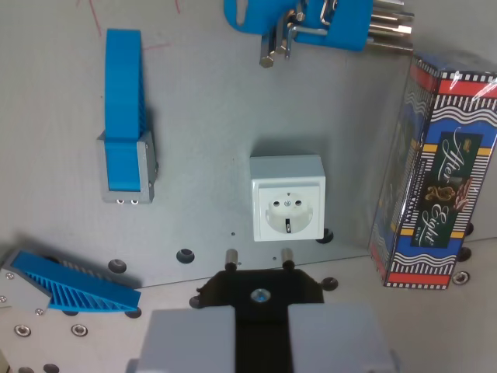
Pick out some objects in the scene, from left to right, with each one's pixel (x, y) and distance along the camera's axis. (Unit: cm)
1. blue plastic gripper finger: [125, 119], 37.4 cm
2. white power socket: [288, 192], 38.7 cm

